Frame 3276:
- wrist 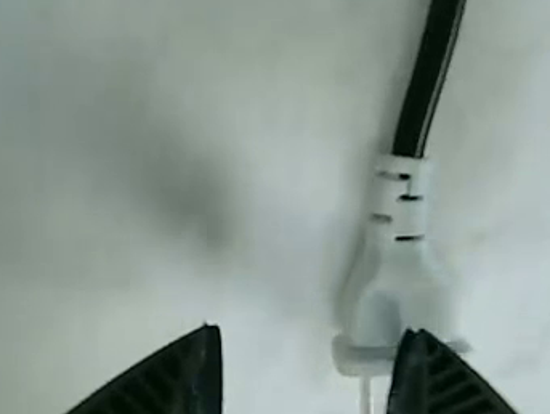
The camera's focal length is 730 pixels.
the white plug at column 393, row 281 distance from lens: 13.8 cm
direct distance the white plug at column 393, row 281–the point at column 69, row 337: 6.4 cm
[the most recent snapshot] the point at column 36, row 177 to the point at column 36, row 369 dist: 4.0 cm
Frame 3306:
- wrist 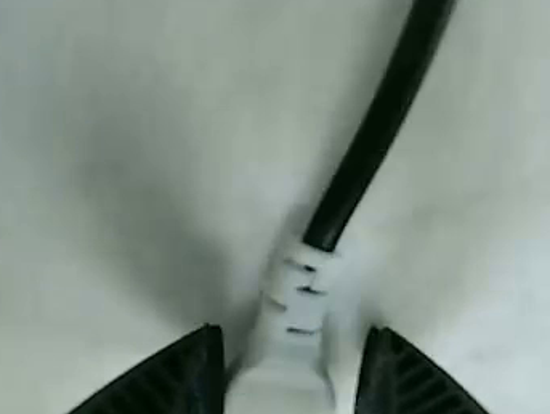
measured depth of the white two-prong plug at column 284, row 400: 12.1 cm
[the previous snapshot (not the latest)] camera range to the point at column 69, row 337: 14.1 cm
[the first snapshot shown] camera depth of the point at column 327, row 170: 13.2 cm
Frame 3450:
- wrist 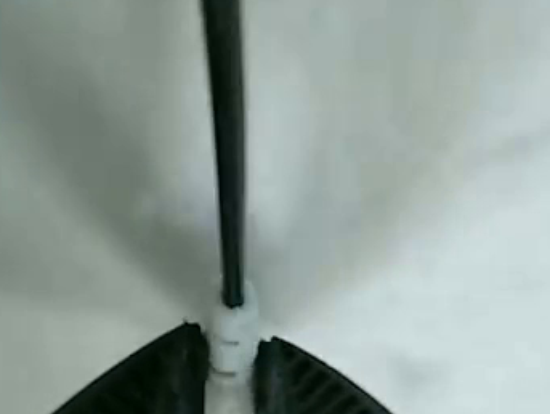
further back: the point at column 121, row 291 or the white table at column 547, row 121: the point at column 121, row 291
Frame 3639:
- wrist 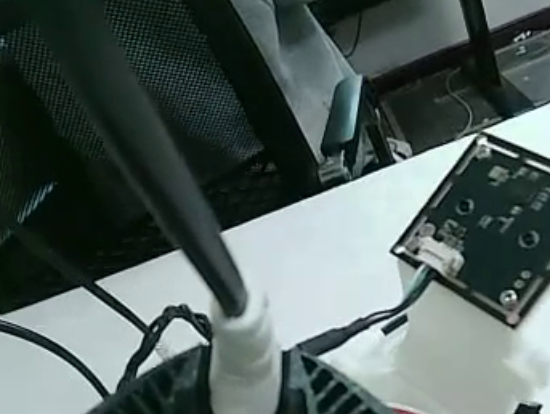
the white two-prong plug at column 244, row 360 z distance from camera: 11.7 cm
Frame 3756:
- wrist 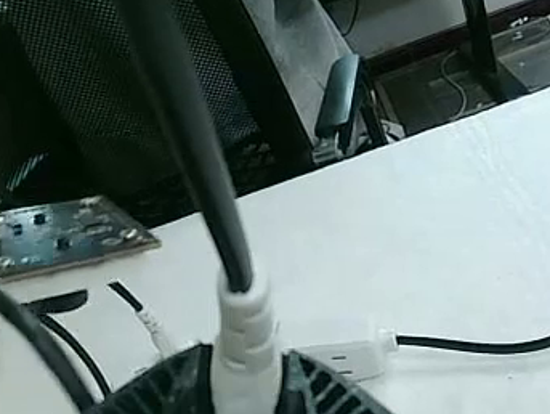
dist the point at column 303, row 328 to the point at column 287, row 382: 22.7 cm
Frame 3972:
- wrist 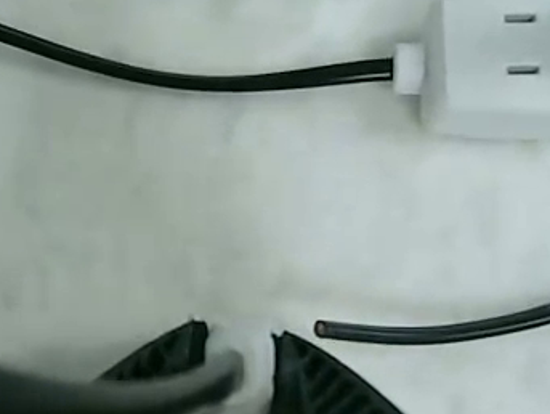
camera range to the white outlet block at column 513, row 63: 16.1 cm
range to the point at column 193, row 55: 18.2 cm
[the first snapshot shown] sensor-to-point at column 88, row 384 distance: 14.4 cm
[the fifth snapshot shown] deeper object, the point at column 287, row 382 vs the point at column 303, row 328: the point at column 303, row 328
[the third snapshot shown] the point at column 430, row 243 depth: 11.1 cm
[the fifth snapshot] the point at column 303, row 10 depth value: 88.7 cm
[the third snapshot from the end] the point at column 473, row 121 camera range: 149.3 cm
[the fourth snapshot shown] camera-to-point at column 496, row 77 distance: 158.0 cm
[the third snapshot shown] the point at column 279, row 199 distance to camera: 11.1 cm
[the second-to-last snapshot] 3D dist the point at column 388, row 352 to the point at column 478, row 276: 6.0 cm
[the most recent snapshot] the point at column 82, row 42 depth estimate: 18.4 cm
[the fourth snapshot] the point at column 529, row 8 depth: 158.3 cm
